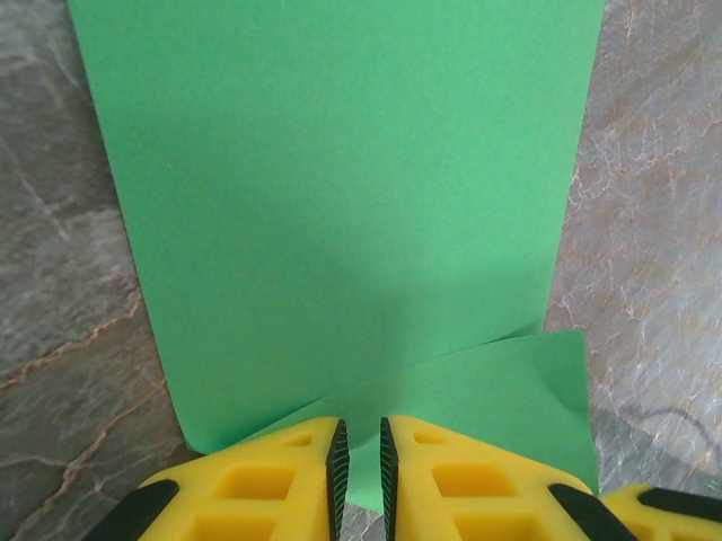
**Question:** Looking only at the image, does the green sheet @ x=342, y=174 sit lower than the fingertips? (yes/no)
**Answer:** No.

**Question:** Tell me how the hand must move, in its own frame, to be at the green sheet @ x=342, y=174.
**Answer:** Shift 0.4 centimeters left, 5.3 centimeters up and 1.1 centimeters forward.

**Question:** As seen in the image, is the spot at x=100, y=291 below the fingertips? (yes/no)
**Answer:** No.

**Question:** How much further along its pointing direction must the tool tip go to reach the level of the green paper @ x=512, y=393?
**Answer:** 2.5 centimeters.

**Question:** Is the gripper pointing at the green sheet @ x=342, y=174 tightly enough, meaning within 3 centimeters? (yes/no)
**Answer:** no

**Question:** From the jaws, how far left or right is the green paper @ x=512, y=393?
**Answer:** Approximately 4.1 centimeters right.

